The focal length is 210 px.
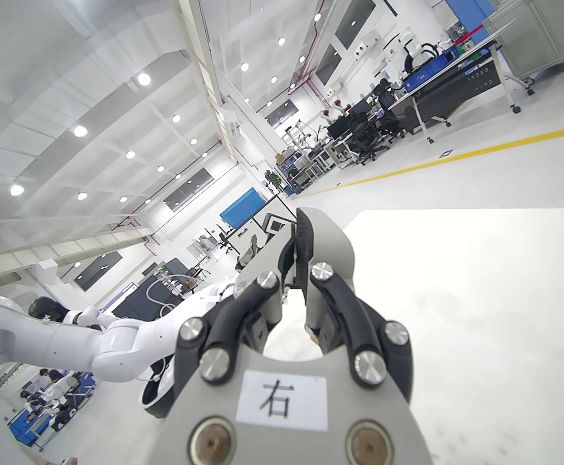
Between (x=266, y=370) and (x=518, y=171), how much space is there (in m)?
2.098

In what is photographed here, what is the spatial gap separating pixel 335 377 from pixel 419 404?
0.861 ft

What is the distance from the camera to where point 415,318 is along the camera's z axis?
1.013 ft

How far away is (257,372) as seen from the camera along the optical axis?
65 millimetres

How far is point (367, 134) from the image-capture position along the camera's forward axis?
169.16 inches

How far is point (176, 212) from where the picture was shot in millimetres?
6757

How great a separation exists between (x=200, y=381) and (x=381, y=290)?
16.14 inches

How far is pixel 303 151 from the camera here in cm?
614.0

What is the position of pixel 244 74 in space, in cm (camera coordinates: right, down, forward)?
(-102.5, -364.2, 530.8)

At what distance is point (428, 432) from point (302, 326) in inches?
13.07

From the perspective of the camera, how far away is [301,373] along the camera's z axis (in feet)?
0.212

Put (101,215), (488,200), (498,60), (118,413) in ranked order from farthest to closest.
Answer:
(101,215) → (118,413) → (498,60) → (488,200)

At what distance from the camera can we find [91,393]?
12.476 ft

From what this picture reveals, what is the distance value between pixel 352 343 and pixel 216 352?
46 mm

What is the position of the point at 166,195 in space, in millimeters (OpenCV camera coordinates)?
(-3797, -733, 6674)

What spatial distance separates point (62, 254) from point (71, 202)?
4.441 feet

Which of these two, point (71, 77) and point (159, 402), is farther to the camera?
point (71, 77)

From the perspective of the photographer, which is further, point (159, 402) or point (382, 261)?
point (159, 402)

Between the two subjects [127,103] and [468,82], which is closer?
[468,82]

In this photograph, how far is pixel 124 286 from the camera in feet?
19.200

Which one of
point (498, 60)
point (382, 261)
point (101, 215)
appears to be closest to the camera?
point (382, 261)

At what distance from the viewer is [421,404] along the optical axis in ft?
0.714

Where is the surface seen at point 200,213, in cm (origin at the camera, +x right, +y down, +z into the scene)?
(-268.6, -14.6, 673.4)
